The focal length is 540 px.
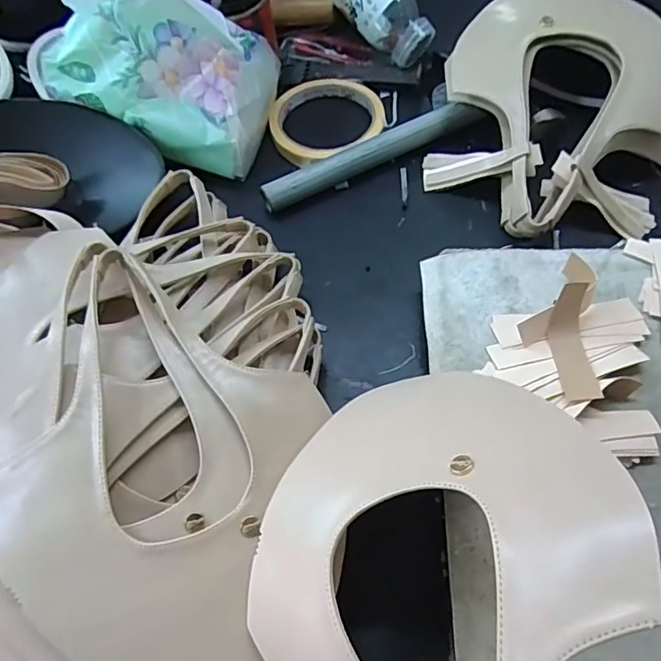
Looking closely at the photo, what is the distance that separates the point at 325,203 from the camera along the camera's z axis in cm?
42.9

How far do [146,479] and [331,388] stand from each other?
119 millimetres

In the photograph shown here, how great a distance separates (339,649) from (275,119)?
397 millimetres

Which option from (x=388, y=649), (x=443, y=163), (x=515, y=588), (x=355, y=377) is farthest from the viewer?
(x=443, y=163)

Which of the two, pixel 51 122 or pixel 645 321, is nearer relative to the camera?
pixel 645 321

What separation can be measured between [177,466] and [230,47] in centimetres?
28.9

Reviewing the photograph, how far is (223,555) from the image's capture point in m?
0.262

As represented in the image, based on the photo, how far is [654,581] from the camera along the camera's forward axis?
15.7 cm

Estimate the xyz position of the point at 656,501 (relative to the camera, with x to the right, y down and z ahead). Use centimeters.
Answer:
(16.9, 8.8, 26.4)

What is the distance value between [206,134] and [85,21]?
100 millimetres

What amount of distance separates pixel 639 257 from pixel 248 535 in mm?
292

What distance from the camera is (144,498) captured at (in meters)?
0.280

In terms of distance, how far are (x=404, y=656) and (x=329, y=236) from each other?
0.282 metres

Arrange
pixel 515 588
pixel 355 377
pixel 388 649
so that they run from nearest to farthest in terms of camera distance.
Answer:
pixel 515 588 < pixel 388 649 < pixel 355 377

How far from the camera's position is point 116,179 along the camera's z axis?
436mm

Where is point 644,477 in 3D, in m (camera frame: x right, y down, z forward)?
(0.166, 0.078, 0.271)

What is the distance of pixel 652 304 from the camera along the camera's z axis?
0.321m

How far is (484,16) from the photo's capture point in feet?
1.436

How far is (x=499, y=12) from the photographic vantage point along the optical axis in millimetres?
438

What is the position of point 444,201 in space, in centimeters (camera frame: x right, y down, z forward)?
(8.7, -9.7, 41.7)

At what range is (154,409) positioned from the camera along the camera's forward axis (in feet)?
0.953

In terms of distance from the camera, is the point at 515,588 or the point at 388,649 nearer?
the point at 515,588
